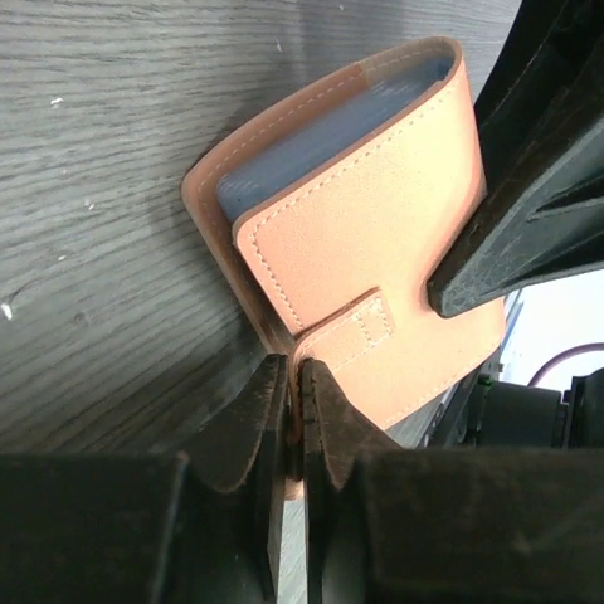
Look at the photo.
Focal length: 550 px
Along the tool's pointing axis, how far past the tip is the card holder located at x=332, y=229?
0.5 in
